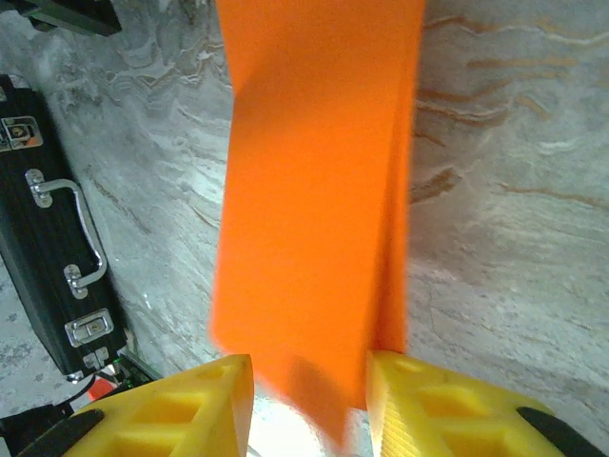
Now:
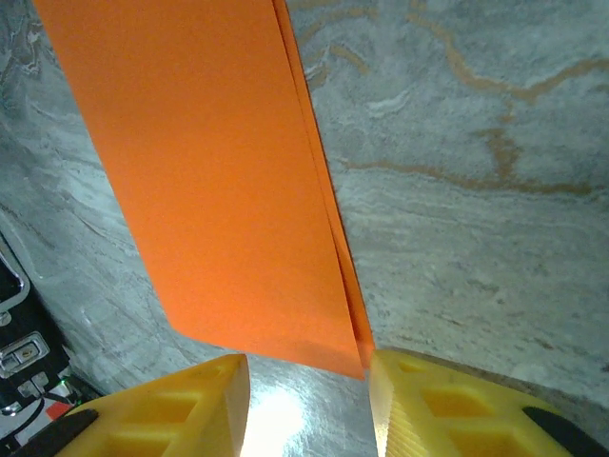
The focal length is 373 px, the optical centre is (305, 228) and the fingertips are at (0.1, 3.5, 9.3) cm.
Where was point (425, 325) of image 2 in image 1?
[552, 327]
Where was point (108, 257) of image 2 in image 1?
[213, 246]
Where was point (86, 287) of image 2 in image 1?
[174, 271]
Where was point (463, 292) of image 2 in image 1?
[598, 301]
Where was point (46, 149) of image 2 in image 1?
[178, 146]
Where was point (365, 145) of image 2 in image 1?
[529, 175]
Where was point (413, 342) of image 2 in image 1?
[535, 342]
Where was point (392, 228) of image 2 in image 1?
[539, 242]
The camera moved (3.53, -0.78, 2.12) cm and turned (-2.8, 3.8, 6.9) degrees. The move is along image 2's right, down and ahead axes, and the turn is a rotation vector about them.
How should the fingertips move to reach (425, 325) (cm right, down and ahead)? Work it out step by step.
Same point in image 1: (552, 327)
Lens distortion: small
With the camera's turn undone = (552, 327) rotated by (2.8, -3.8, -6.9) degrees = (524, 277)
Parallax in x = 524 - 425 = 99 px
Pixels from centre = 524 - 305 = 219 px
Depth = (focal length * move right - pixels from centre * move ahead) / parallax = (373 * 3.53 - 219 * 2.12) / 99 = (1316.69 - 464.28) / 99 = 852.41 / 99 = 8.6 cm
Right of the camera = (x - centre x) * depth / focal length = (425 - 305) * 8.6 / 373 = 2.8 cm
Down from the camera = (y - centre y) * depth / focal length = (325 - 228) * 8.6 / 373 = 2.2 cm
Offset = (right, down, depth) - fingertips = (2.8, 2.2, 8.6) - (0.1, 3.5, 9.3) = (2.7, -1.3, -0.7) cm
Between the fingers? maybe
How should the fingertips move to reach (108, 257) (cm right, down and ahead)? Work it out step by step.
Same point in image 1: (213, 246)
Lens distortion: small
With the camera's turn undone = (213, 246) rotated by (2.8, -3.8, -6.9) degrees = (188, 241)
Parallax in x = 188 - 108 = 80 px
Pixels from centre = 188 - 305 = -117 px
Depth = (focal length * move right - pixels from centre * move ahead) / parallax = (373 * 3.53 - (-117) * 2.12) / 80 = (1316.69 - (-248.04)) / 80 = 1564.73 / 80 = 19.6 cm
Right of the camera = (x - centre x) * depth / focal length = (108 - 305) * 19.6 / 373 = -10.4 cm
Down from the camera = (y - centre y) * depth / focal length = (257 - 228) * 19.6 / 373 = 1.5 cm
Offset = (right, down, depth) - fingertips = (-10.4, 1.5, 19.6) - (0.1, 3.5, 9.3) = (-10.5, -2.0, 10.3) cm
Between the fingers? no
